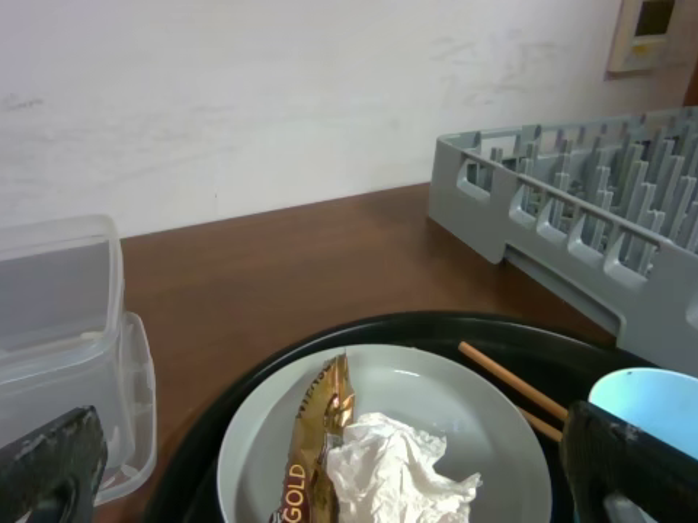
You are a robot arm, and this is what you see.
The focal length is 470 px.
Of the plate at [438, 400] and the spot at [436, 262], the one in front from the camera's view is the plate at [438, 400].
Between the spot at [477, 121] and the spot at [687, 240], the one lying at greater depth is the spot at [477, 121].
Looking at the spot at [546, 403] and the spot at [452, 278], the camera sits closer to the spot at [546, 403].
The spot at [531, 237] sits 0.457 m from the camera.
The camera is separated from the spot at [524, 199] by 0.475 m.
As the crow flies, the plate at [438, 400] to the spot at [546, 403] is 0.072 m.
